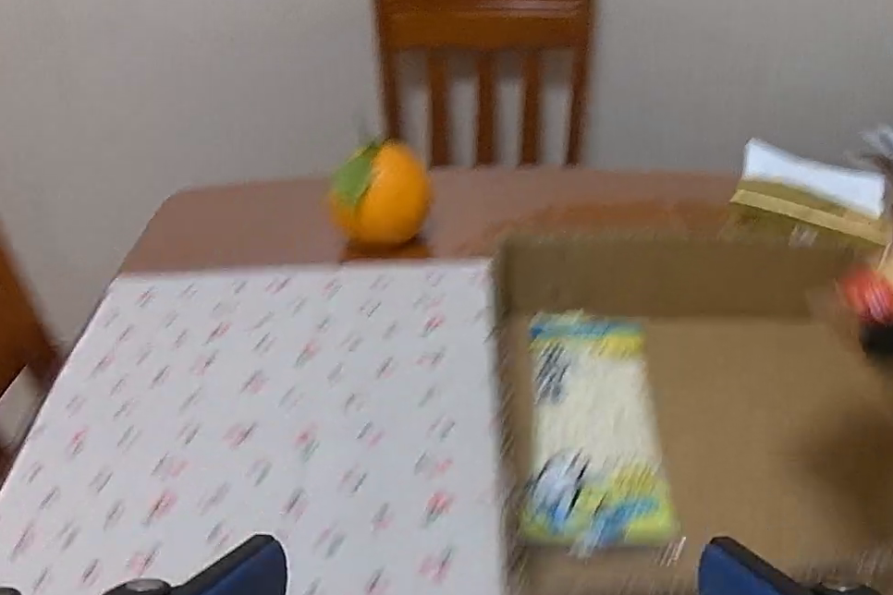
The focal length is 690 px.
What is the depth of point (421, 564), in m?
0.315
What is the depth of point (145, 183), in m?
1.270
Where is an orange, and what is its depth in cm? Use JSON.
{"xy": [380, 188], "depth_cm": 49.1}
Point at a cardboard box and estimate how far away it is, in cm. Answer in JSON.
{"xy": [790, 451], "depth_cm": 35.5}
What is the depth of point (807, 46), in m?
1.171
